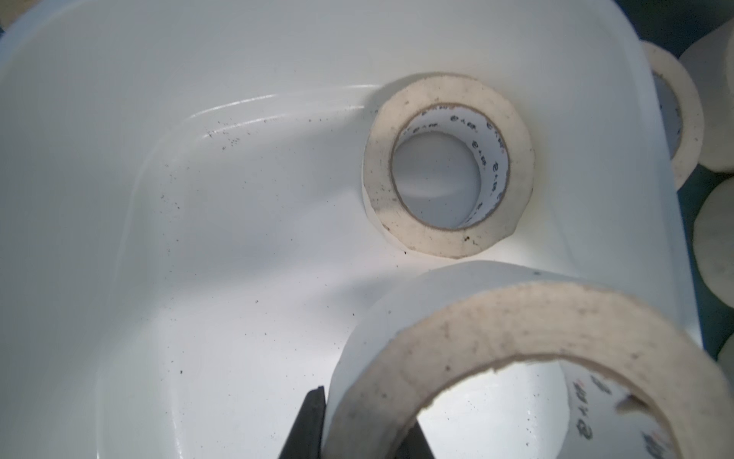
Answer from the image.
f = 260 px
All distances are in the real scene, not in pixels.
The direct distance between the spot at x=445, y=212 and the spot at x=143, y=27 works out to 21.1 centimetres.
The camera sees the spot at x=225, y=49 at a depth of 15.0 centimetres.
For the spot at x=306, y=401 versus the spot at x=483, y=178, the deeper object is the spot at x=483, y=178.
